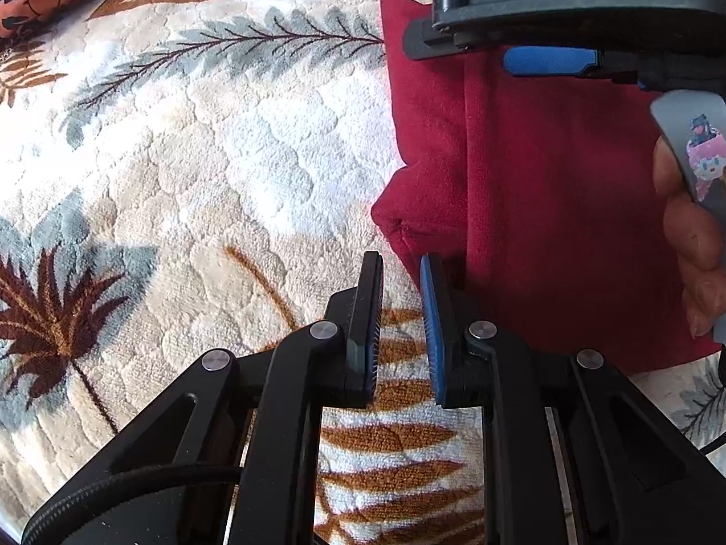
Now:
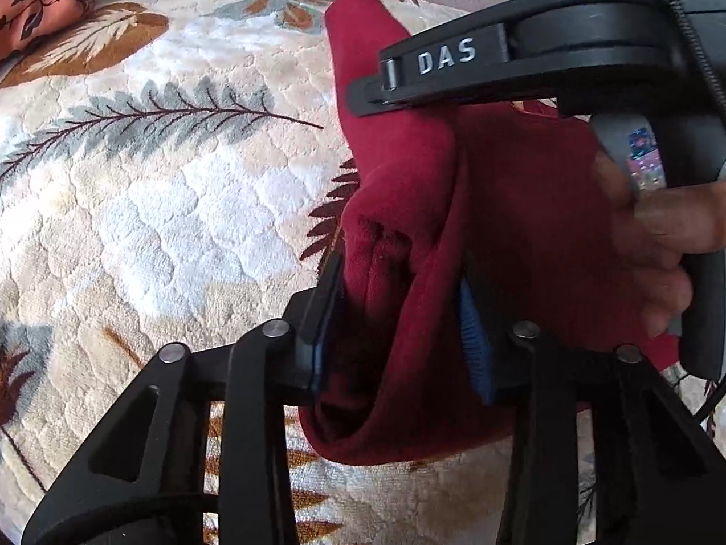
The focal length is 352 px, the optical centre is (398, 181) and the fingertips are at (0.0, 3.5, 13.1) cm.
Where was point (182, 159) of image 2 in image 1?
[317, 81]
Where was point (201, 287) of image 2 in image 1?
[343, 206]
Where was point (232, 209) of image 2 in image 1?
[374, 131]
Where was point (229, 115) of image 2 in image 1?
[363, 43]
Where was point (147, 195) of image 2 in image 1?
[280, 113]
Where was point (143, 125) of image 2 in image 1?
[270, 47]
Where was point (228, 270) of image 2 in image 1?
[372, 190]
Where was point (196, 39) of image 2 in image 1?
out of view
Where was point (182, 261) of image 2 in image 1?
[322, 179]
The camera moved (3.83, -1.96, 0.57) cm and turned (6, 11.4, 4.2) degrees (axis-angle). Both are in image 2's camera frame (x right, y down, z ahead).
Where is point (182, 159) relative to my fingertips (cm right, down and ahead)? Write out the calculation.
Same point in image 1: (317, 81)
Lens distortion: too large to triangulate
Depth by eye ≈ 17.3 cm
Right of the camera ≈ -12.2 cm
Down from the camera ≈ -1.2 cm
Offset = (right, down, depth) - fingertips = (-12.2, -1.2, 17.3) - (0.0, 3.5, 13.1) = (-12.2, -4.7, 4.2) cm
Would closing now pinch that exact spot? no
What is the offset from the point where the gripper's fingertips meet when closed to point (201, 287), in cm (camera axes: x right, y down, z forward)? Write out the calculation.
Same point in image 1: (343, 206)
Lens distortion: too large to triangulate
Depth by eye ≈ 14.0 cm
Right of the camera ≈ -9.1 cm
Down from the camera ≈ 4.9 cm
Offset = (right, down, depth) - fingertips = (-9.1, 4.9, 14.0) - (0.0, 3.5, 13.1) = (-9.1, 1.4, 0.9) cm
Would closing now pinch that exact spot? no
